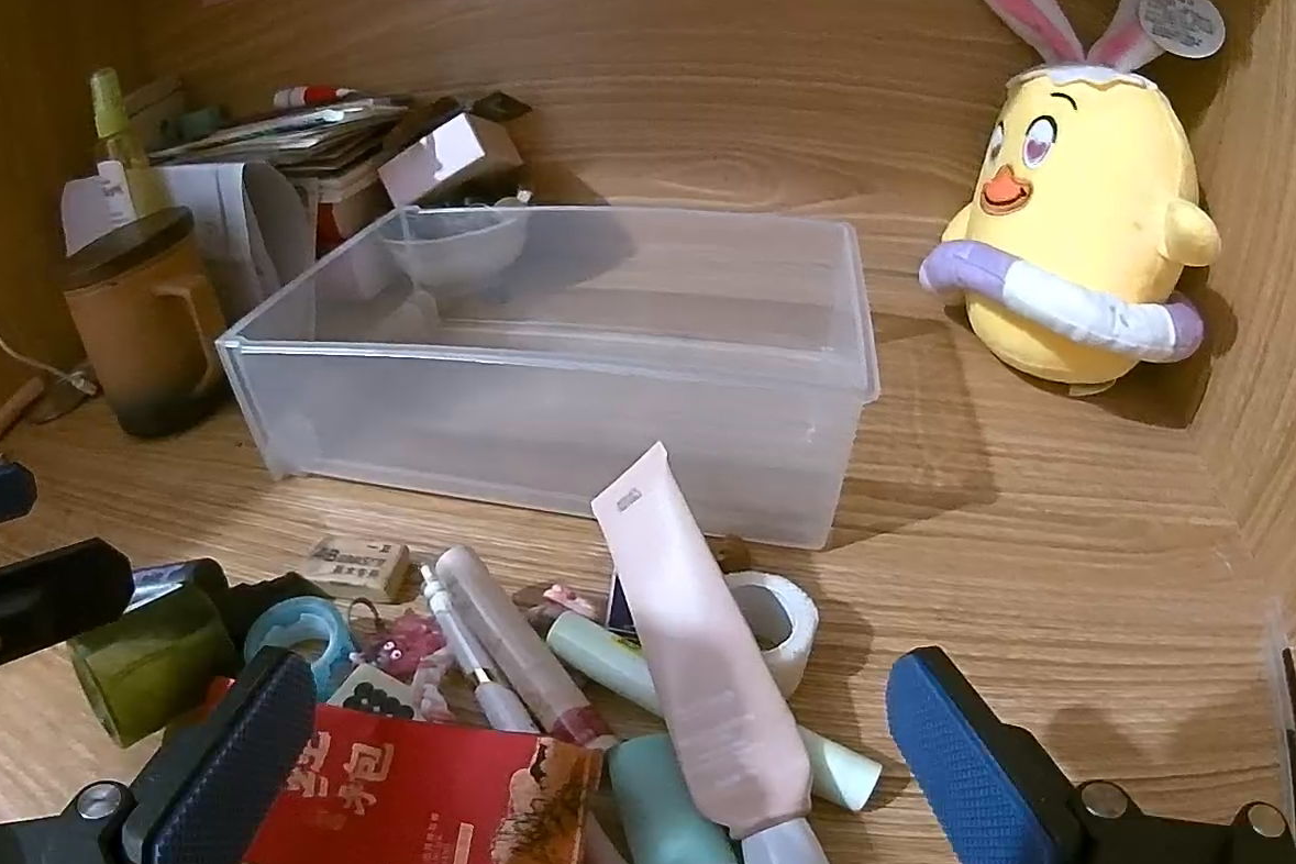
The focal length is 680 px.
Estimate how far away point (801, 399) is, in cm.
20.3
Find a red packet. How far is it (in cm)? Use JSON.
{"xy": [436, 829], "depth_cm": 14.2}
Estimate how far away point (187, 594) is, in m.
0.19
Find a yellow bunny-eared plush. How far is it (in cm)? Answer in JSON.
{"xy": [1103, 209], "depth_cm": 23.2}
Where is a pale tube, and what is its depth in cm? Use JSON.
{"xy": [749, 774], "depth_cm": 15.7}
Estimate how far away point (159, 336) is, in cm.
30.7
